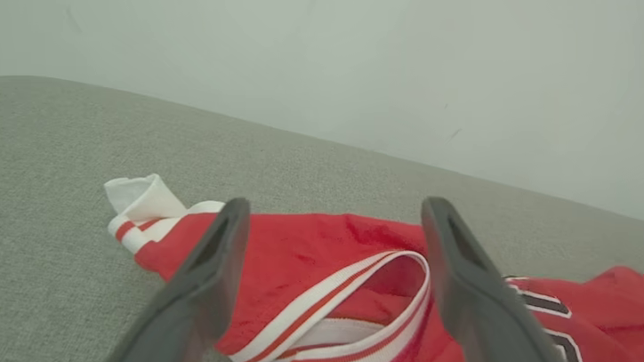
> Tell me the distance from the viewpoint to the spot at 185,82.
66 centimeters
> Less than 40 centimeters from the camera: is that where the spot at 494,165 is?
Nope
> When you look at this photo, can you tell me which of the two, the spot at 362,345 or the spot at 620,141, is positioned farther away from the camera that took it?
The spot at 620,141
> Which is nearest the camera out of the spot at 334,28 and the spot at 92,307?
The spot at 92,307
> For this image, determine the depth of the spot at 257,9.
62 centimeters
